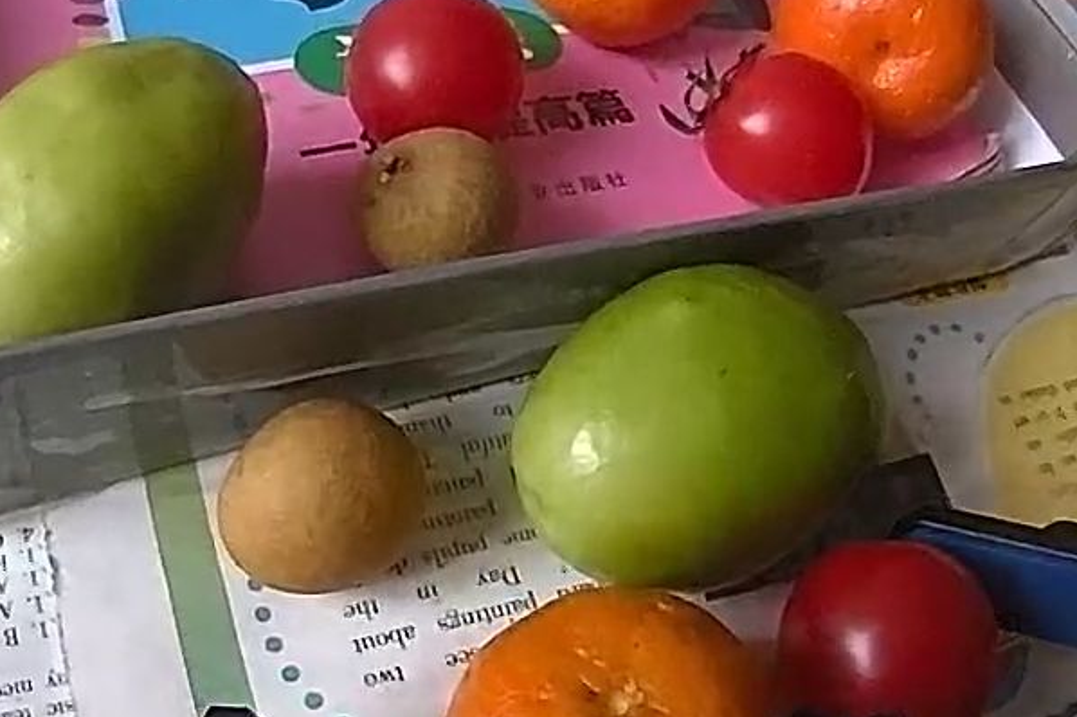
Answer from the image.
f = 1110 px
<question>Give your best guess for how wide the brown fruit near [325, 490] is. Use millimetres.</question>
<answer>Close to 24 millimetres.</answer>
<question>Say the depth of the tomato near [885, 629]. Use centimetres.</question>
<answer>Roughly 13.9 centimetres from the viewpoint.</answer>
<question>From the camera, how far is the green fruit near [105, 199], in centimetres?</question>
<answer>I'd estimate 12.0 centimetres.</answer>
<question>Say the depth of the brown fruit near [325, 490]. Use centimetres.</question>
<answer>Roughly 13.5 centimetres from the viewpoint.</answer>
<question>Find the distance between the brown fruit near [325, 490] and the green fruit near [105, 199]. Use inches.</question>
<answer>I'd say 1.8 inches.</answer>
